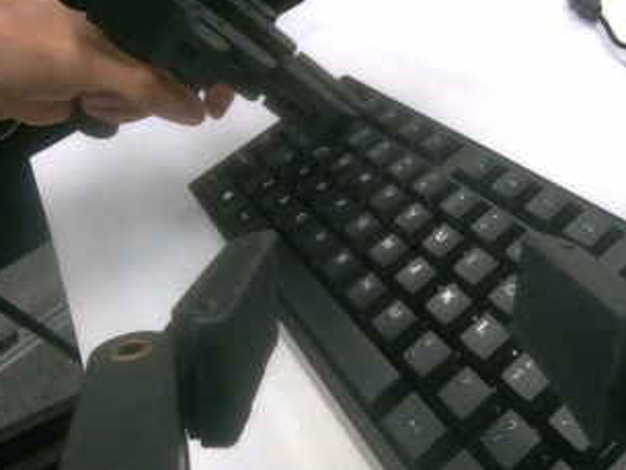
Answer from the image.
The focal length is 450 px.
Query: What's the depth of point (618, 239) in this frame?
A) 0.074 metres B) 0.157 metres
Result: B
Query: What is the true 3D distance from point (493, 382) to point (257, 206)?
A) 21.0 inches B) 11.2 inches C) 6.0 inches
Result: C
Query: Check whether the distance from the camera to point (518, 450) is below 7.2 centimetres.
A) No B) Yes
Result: A
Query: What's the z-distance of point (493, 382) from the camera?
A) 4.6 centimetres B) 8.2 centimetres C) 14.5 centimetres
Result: C
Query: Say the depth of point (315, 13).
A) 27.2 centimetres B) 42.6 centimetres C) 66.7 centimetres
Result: B
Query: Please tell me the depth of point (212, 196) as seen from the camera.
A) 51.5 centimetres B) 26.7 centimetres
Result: B
